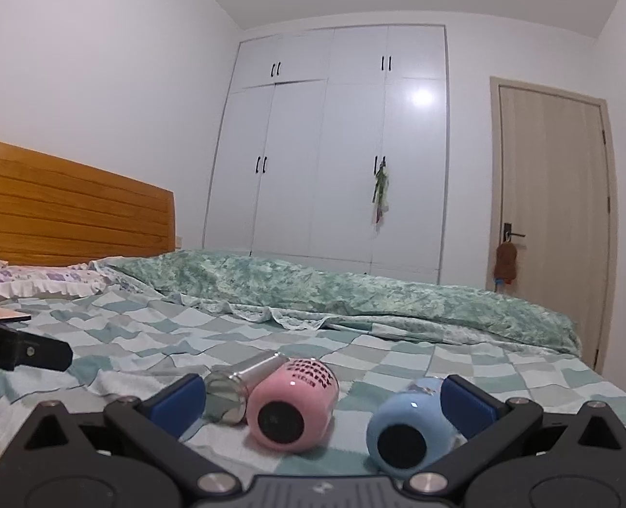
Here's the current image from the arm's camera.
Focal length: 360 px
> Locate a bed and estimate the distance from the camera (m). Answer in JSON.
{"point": [493, 369], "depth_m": 0.66}
